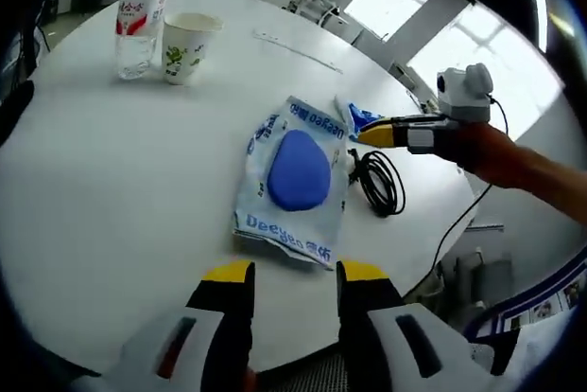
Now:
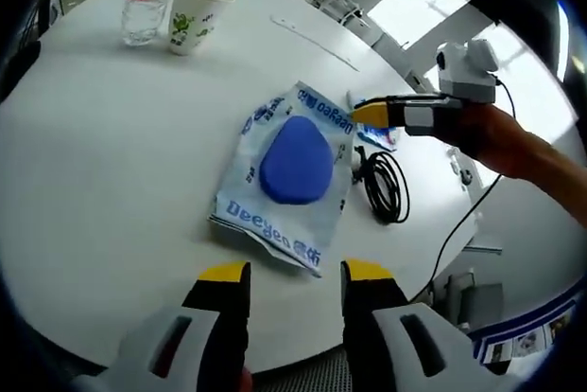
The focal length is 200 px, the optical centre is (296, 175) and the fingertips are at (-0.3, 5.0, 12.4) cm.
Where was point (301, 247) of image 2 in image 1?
[312, 246]
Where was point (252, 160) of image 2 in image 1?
[260, 176]
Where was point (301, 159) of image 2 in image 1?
[301, 169]
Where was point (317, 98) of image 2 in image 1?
[308, 111]
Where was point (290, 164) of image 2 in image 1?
[293, 175]
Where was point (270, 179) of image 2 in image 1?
[278, 191]
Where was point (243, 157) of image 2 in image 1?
[252, 175]
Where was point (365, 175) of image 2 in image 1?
[360, 175]
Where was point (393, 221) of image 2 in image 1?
[391, 213]
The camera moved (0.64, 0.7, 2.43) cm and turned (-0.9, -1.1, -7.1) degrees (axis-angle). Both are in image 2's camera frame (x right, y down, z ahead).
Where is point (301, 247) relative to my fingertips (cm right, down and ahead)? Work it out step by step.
Same point in image 1: (312, 246)
Lens distortion: small
Corrected for the turn = (312, 246) rotated by (0.9, 1.1, 7.1) degrees = (307, 244)
Shift in x = 307 - 301 = 6 px, too small to triangulate
Estimated depth ≈ 15.5 cm
Right of the camera ≈ 0.4 cm
Down from the camera ≈ 5.8 cm
From the fingertips = (right, down, depth) - fingertips = (0.4, 5.8, 15.5) - (-0.3, 5.0, 12.4) = (0.7, 0.8, 3.1) cm
Between the fingers? no
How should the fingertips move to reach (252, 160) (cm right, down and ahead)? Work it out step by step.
Same point in image 1: (260, 176)
Lens distortion: small
Corrected for the turn = (260, 176) rotated by (0.9, 1.1, 7.1) degrees = (264, 169)
Shift in x = 264 - 252 = 12 px
Pixels from centre = 264 - 296 = -32 px
Depth = (focal length * move right - pixels from centre * move ahead) / shift = (200 * 0.64 - (-32) * 2.43) / 12 = (128 - (-77.76)) / 12 = 205.76 / 12 = 17.1 cm
Right of the camera = (x - centre x) * depth / focal length = (252 - 296) * 17.1 / 200 = -3.8 cm
Down from the camera = (y - centre y) * depth / focal length = (160 - 175) * 17.1 / 200 = -1.3 cm
From the fingertips = (right, down, depth) - fingertips = (-3.8, -1.3, 17.1) - (-0.3, 5.0, 12.4) = (-3.5, -6.3, 4.7) cm
Between the fingers? no
